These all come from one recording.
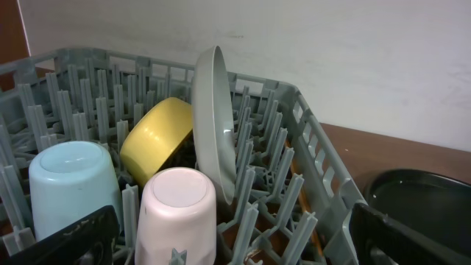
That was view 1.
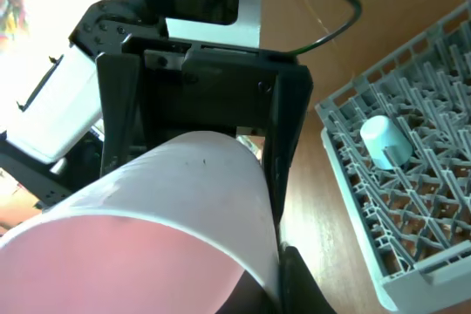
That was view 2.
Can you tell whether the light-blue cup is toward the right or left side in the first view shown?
Left.

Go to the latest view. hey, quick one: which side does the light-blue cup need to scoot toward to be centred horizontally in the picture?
Left.

